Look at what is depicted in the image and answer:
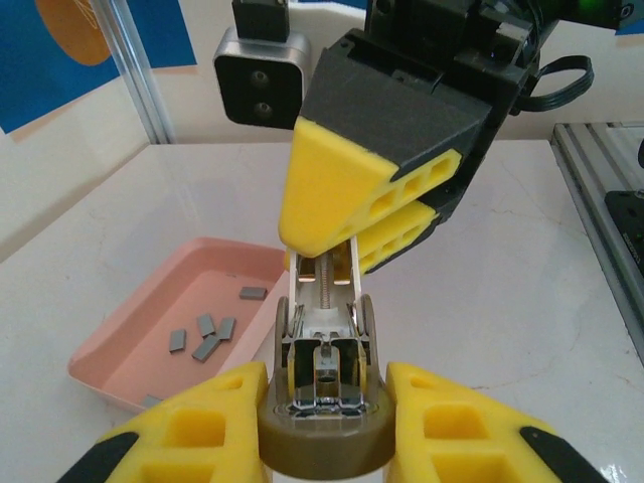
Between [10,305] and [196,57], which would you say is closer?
[10,305]

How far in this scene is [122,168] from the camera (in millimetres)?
705

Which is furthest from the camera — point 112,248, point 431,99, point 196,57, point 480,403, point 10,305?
point 196,57

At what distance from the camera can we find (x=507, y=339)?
327mm

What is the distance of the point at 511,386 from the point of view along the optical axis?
295 millimetres

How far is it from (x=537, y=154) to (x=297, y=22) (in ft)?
1.613

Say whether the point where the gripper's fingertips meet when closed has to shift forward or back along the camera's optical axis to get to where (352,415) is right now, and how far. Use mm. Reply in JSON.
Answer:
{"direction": "back", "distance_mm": 23}

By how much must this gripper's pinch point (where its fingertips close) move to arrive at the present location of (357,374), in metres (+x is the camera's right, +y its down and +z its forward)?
(0.006, -0.007, -0.013)

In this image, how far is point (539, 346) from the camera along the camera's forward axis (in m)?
0.318

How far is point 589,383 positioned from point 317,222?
284 mm

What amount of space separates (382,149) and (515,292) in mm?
310

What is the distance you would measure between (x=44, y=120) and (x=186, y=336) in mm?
462

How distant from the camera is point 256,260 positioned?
41.0cm

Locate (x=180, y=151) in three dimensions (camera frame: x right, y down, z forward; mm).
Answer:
(-264, -166, 732)

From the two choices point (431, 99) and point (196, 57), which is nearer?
point (431, 99)

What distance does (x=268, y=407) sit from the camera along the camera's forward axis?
0.072m

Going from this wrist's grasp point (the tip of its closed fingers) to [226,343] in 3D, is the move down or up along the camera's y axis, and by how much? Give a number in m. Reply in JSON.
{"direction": "down", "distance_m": 0.059}

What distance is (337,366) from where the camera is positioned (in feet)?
0.256

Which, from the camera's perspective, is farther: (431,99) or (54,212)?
(54,212)

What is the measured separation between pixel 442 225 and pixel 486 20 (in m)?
0.343

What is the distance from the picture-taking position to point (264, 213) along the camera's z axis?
1.733 feet

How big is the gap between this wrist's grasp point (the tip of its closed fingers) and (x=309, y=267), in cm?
3.9

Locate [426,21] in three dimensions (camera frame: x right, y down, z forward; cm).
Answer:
(3.4, -7.3, 13.0)

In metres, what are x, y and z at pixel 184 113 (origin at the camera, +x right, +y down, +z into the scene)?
(-0.274, -0.254, 0.783)

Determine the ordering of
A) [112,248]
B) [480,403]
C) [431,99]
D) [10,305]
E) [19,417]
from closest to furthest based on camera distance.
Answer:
[480,403] → [431,99] → [19,417] → [10,305] → [112,248]

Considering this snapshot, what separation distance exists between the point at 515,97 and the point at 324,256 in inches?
3.25

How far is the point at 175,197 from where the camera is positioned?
596mm
